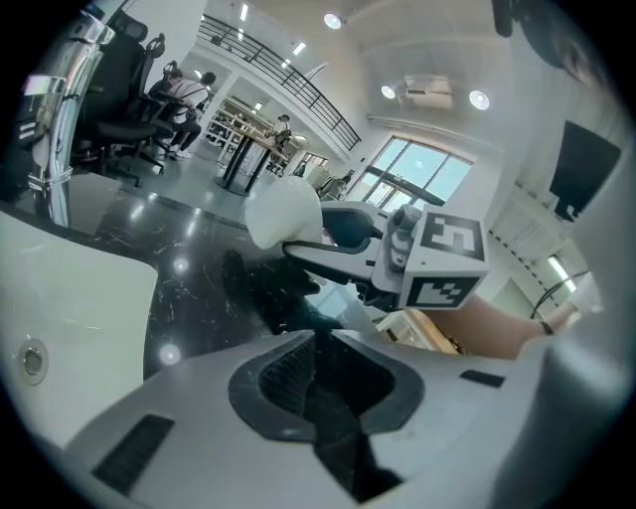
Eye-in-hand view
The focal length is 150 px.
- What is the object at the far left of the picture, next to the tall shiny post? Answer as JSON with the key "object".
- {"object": "office chair"}
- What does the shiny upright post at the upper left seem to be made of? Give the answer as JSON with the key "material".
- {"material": "metal"}
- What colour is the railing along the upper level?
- Black
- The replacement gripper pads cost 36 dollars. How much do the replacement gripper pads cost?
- The replacement gripper pads cost 36 dollars.
- Which is closer to where the photo was taken from, the spot at (282, 214) or point (421, 292)?
- The closer one is point (421, 292).
